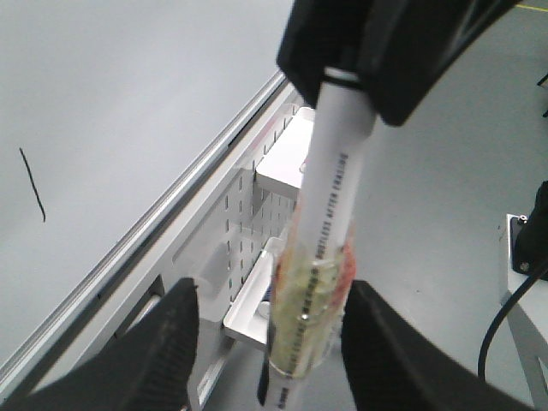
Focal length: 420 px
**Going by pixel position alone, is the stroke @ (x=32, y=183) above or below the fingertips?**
Above

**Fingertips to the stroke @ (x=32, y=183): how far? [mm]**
Approx. 174 millimeters

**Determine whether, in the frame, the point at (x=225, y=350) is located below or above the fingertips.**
Below

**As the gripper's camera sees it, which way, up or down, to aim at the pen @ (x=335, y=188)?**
Up

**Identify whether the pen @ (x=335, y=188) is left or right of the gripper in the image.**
Right

